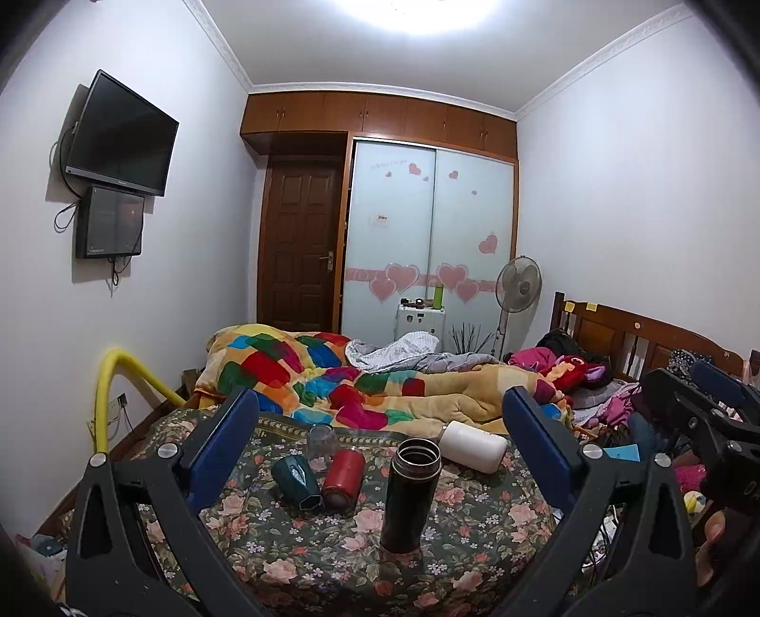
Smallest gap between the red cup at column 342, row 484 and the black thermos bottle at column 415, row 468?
8.4 centimetres.
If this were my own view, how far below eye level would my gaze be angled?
11 degrees.
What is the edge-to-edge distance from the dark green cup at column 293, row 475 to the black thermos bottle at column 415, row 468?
12.4 centimetres.
